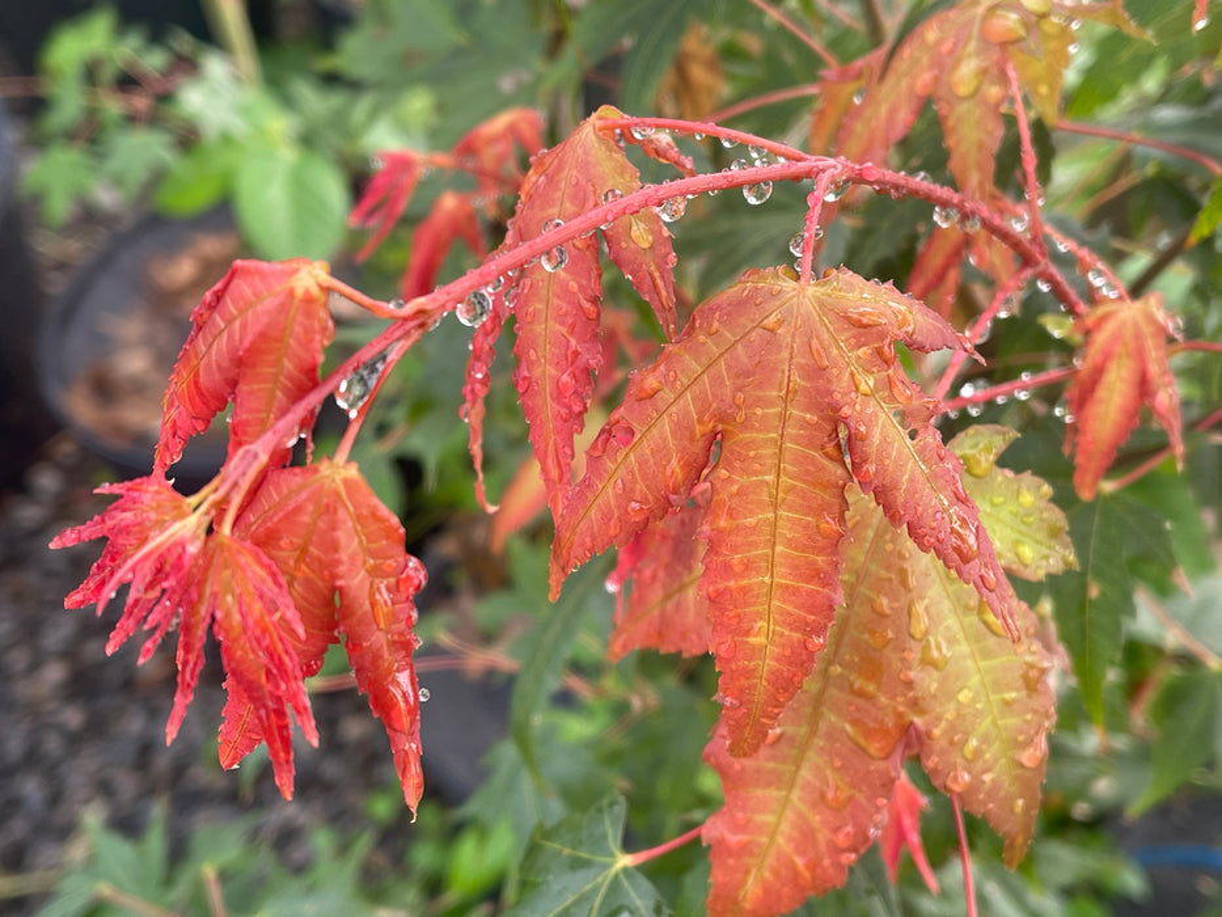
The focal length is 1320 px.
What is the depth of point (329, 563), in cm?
16.7
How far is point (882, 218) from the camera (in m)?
0.235
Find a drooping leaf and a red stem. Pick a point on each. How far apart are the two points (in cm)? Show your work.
Drooping leaf: at (779, 467), depth ≈ 16.5 cm
Red stem: at (1027, 156), depth ≈ 19.4 cm
Gap across the image ≈ 6.1 cm
Depth gap = 19.4 - 16.5 = 2.9 cm
Distance = √(gap across the image² + depth gap²) = √(6.1² + 2.9²) = 6.8 cm
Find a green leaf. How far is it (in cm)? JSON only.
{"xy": [552, 650], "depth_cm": 24.8}
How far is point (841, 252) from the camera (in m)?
0.237
